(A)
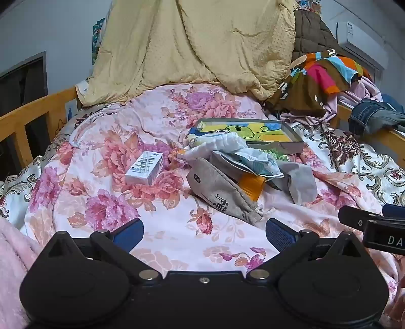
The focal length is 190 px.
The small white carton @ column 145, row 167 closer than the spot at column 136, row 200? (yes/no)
no
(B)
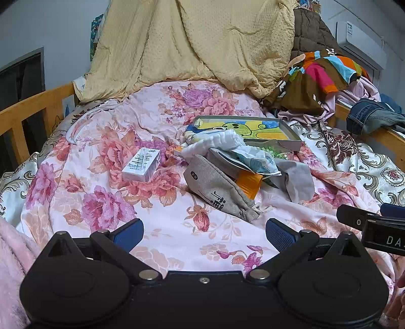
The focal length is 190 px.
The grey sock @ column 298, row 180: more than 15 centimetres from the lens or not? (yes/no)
yes
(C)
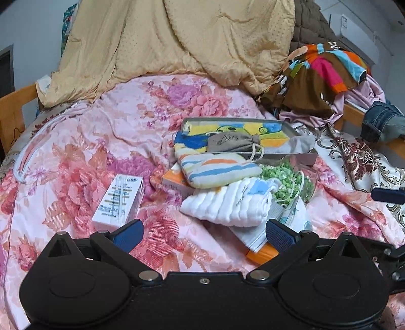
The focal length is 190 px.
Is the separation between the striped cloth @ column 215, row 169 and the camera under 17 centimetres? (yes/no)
no
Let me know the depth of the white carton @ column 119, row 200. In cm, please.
26.5
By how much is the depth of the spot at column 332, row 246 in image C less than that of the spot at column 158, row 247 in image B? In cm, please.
15.7
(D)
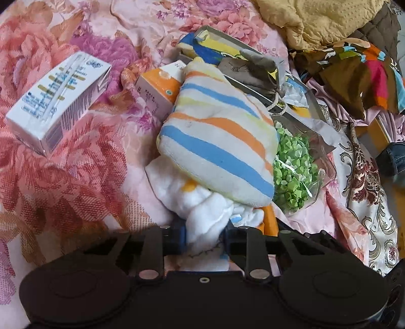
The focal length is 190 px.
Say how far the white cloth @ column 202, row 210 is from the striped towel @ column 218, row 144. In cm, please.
4.4
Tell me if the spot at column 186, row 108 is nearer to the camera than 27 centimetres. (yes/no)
yes
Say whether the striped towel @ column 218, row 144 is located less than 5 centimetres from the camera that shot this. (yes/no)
no
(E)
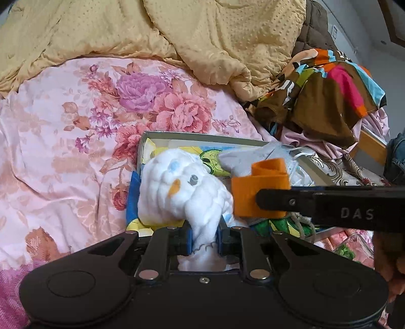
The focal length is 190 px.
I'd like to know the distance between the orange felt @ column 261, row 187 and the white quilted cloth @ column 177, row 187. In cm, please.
7.7
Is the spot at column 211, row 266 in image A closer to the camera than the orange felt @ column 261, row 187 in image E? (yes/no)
no
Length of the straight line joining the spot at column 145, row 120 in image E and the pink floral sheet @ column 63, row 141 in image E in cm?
16.5
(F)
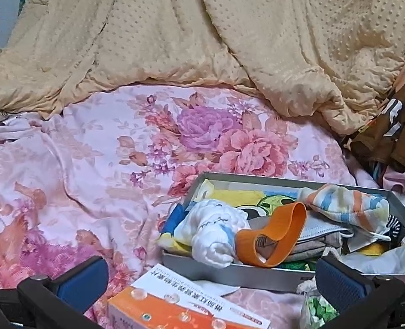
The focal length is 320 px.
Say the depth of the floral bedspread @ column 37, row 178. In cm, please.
38.6
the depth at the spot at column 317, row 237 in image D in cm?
19.1
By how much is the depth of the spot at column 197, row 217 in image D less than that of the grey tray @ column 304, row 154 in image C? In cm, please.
29.3
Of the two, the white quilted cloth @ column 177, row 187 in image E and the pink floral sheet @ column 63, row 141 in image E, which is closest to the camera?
white quilted cloth
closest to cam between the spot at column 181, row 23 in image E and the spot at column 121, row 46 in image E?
spot at column 121, row 46 in image E
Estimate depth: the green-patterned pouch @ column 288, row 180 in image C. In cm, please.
33.4
